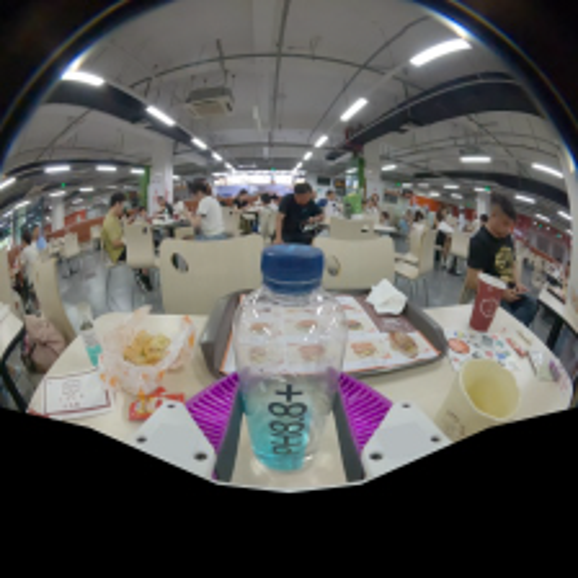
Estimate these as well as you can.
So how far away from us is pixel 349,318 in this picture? roughly 0.438 m
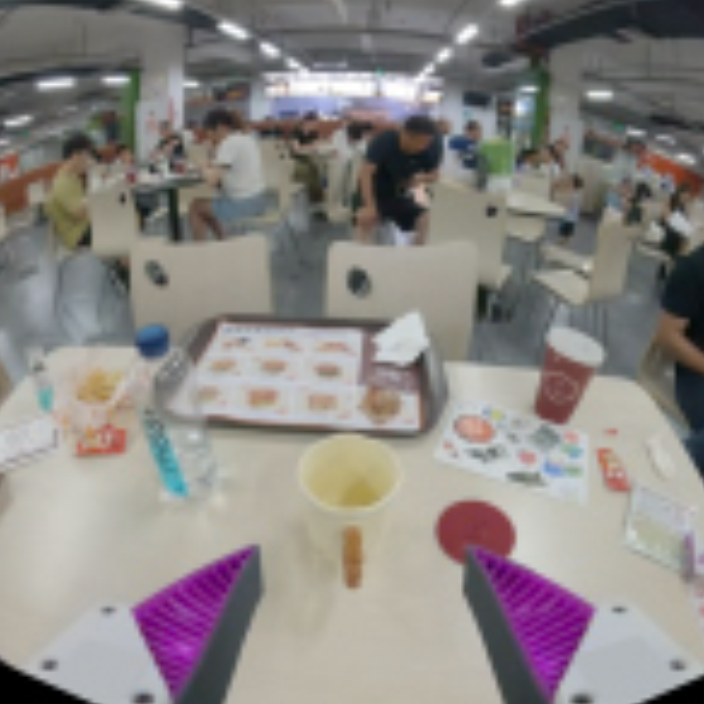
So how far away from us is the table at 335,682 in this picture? roughly 0.271 m
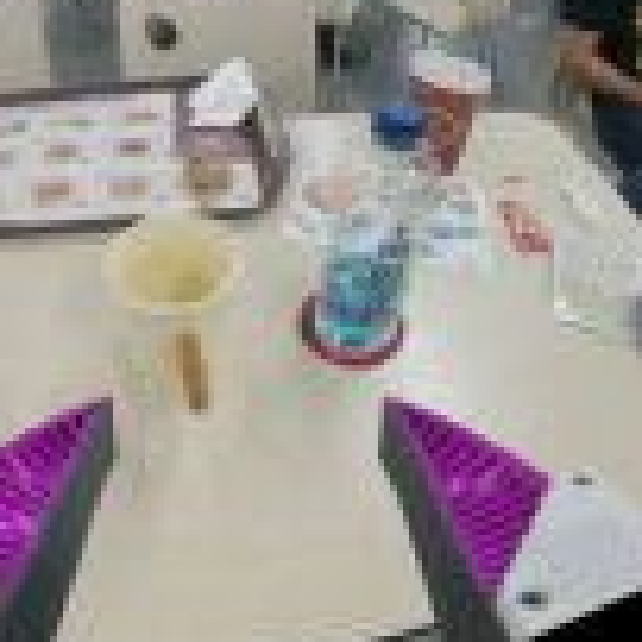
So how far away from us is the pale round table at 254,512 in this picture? roughly 0.351 m
